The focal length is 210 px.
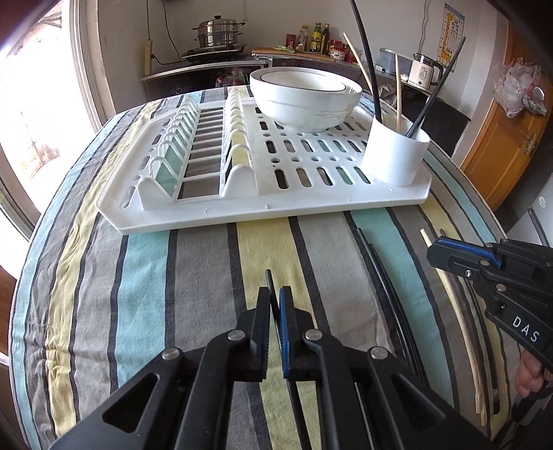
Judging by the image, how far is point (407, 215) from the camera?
7.63 inches

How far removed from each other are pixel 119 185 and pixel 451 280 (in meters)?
0.360

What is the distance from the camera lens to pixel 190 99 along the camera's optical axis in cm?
29.1

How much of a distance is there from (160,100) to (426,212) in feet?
1.879

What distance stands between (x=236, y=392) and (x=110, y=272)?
14.1cm

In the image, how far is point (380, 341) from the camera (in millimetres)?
123

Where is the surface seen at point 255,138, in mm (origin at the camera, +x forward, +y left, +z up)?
(249, 22, 126)

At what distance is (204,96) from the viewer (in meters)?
0.371

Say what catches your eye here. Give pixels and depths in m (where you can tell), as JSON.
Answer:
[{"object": "white utensil cup", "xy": [394, 156], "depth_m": 0.177}, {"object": "striped tablecloth", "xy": [156, 277], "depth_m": 0.144}, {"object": "white drying rack", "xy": [207, 215], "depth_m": 0.164}, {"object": "black chopstick", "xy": [269, 280], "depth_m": 0.142}, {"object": "steamer pot", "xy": [219, 35]}]

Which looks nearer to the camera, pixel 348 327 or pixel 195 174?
pixel 348 327

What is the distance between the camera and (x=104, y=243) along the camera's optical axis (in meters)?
0.158

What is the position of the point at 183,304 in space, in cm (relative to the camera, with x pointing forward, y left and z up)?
(13.5, 6.3, -4.6)

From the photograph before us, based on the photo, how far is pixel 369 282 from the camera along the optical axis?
15.0 cm

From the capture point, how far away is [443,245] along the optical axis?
0.114 m

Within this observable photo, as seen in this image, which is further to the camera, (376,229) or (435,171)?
(435,171)

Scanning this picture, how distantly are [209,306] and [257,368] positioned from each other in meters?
0.078

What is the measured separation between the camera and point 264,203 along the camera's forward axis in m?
0.177

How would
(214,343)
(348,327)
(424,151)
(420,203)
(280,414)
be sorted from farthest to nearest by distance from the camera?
(420,203) > (424,151) > (348,327) > (280,414) > (214,343)
